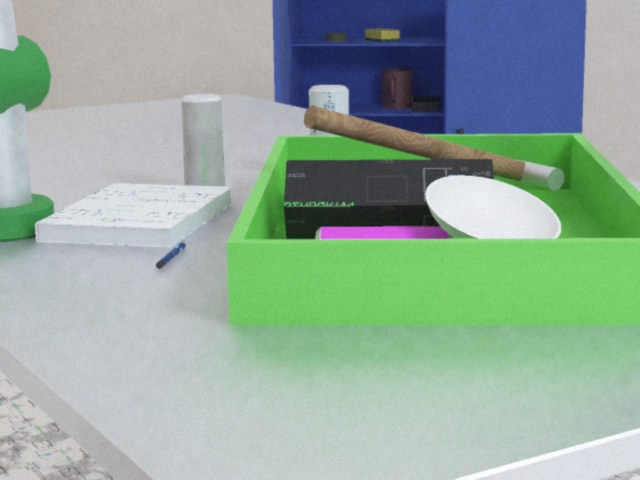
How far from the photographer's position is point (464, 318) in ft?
3.688

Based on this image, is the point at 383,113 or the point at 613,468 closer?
the point at 613,468

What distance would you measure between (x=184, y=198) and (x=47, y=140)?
2.227ft

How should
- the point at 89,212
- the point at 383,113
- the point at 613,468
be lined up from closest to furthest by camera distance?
the point at 613,468 → the point at 89,212 → the point at 383,113

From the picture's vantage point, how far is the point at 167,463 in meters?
0.841

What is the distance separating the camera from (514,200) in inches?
50.71

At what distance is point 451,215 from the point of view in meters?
1.263

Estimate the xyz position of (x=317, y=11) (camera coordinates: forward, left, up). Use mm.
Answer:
(3519, 7, 630)

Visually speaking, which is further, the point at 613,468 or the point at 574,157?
the point at 574,157

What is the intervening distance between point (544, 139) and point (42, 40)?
3.742 m

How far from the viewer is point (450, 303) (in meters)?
1.121

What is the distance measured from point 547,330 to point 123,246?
1.738ft

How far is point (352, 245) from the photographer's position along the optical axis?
1.113 m

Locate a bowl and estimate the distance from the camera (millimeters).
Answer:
[489,210], 1286 millimeters

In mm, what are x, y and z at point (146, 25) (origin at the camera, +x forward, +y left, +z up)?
(5005, 680, 841)

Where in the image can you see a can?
[203,140]

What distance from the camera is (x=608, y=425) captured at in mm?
894

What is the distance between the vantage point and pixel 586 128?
191.22 inches

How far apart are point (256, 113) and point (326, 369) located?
1.482 metres
